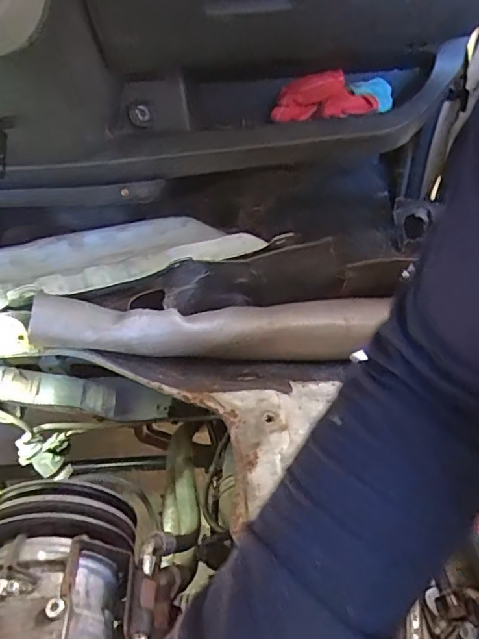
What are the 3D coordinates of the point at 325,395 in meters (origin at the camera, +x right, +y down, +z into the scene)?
(0.094, 0.083, 0.553)

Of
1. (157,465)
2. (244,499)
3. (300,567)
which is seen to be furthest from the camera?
(157,465)

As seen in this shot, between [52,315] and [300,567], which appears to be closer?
[300,567]

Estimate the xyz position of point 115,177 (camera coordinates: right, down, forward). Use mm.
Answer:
(-162, -184, 660)

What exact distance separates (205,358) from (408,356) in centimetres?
32.1

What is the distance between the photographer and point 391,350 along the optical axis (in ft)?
0.938

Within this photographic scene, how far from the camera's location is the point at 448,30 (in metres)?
0.608

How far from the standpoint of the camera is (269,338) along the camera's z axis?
539 mm

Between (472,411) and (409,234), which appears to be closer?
(472,411)

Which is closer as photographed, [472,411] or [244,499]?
[472,411]

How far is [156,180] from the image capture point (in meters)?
0.684

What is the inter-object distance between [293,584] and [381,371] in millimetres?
120

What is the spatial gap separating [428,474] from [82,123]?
1.797 ft

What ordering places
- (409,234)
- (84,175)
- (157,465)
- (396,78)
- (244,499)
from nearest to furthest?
1. (244,499)
2. (84,175)
3. (396,78)
4. (409,234)
5. (157,465)

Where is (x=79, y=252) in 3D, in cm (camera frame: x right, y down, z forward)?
(-24.6, -10.2, 78.1)

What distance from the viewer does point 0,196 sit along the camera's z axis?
67.4 centimetres

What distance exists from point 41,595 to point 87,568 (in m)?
0.055

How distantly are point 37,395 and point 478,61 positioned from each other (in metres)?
0.826

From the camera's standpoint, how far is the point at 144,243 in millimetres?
817

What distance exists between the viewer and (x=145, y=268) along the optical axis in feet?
2.133

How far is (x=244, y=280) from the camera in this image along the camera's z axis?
590 mm

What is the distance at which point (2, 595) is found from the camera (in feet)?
1.229

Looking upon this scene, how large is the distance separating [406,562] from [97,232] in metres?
0.692
